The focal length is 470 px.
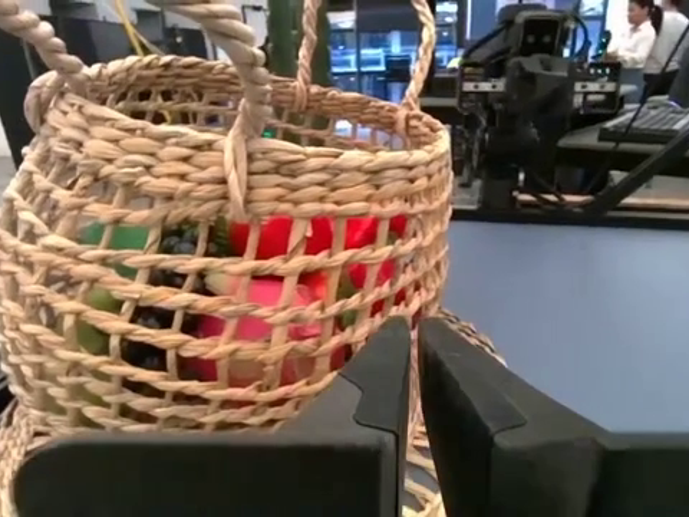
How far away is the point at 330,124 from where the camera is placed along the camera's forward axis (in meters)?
0.45

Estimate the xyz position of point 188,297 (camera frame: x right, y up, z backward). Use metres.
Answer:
(-0.072, -0.018, -0.220)

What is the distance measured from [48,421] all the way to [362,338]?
0.619ft

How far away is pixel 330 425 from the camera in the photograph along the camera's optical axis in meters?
0.06

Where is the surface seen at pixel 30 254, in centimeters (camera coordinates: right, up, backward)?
(-15.5, 0.2, -23.8)

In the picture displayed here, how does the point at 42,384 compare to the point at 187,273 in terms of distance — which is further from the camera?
the point at 42,384

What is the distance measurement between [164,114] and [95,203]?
214 mm

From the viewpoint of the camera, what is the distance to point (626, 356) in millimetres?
382

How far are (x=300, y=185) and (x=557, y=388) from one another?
0.885ft

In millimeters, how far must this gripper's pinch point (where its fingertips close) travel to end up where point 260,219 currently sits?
125

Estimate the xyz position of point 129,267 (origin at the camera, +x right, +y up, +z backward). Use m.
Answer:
(-0.102, -0.005, -0.228)

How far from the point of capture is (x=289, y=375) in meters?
0.24

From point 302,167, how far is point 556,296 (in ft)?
1.26

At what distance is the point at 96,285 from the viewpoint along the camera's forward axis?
22.7cm

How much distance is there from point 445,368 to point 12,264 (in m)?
0.26

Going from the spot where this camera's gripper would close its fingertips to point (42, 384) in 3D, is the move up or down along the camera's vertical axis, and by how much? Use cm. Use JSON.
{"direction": "down", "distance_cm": 4.8}

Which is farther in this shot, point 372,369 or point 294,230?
point 294,230

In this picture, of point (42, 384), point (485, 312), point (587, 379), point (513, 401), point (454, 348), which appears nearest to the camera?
point (513, 401)

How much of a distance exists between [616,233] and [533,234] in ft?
0.40

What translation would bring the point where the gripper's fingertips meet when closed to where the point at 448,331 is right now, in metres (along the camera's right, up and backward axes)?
(0.005, 0.005, 0.012)

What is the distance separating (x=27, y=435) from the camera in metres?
0.33

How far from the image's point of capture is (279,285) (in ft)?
0.74

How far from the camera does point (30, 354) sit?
0.836 feet

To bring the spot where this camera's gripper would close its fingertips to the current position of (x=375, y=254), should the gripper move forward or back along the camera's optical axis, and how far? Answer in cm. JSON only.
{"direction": "forward", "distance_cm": 12.6}

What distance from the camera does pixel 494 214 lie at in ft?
2.40

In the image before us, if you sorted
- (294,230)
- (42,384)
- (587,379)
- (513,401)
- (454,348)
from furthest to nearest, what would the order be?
1. (587,379)
2. (42,384)
3. (294,230)
4. (454,348)
5. (513,401)

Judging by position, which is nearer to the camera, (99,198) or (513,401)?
(513,401)
